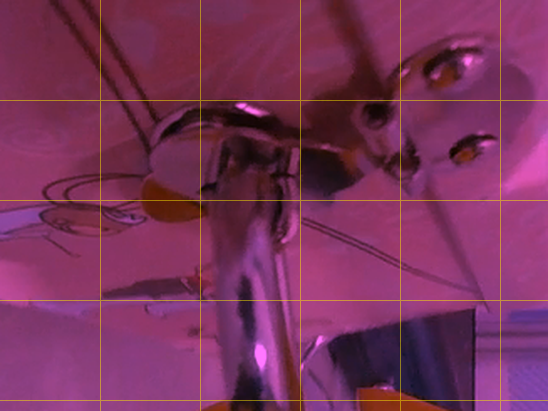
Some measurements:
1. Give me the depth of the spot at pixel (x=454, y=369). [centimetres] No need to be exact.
37 cm
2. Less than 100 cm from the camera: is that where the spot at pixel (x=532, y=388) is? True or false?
true
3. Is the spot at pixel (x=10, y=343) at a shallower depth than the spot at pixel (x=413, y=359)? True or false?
true
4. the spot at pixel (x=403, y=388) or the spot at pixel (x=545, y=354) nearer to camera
the spot at pixel (x=403, y=388)
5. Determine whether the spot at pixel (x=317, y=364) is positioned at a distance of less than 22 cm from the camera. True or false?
false
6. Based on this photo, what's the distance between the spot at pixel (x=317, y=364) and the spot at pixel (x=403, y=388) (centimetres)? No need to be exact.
6 cm
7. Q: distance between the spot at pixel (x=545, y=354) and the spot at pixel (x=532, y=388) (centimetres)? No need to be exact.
5 cm
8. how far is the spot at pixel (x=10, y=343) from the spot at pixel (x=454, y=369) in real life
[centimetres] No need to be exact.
28 cm
